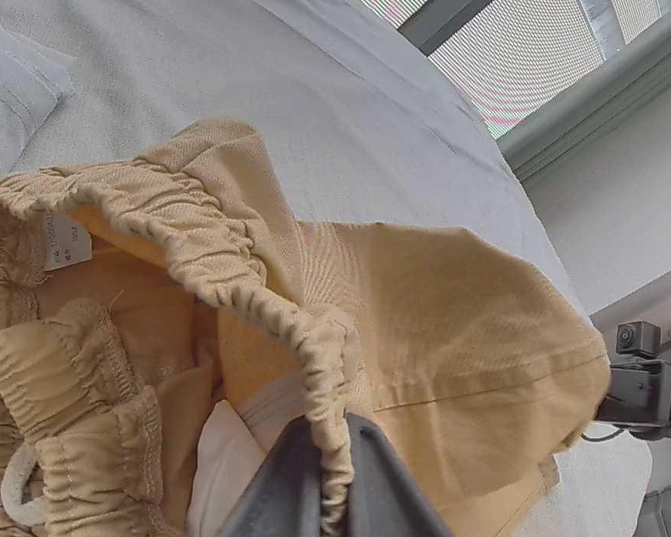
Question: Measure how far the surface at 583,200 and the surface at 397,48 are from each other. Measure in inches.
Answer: 54.6 inches

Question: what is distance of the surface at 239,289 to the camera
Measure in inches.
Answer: 3.0 inches

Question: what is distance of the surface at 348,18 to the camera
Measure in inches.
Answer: 29.2 inches

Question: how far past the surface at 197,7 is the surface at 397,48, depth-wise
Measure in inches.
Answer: 24.6 inches

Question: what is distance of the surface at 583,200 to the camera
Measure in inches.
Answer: 70.3 inches

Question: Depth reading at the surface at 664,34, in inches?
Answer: 48.7 inches

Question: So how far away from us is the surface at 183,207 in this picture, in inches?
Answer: 3.5 inches

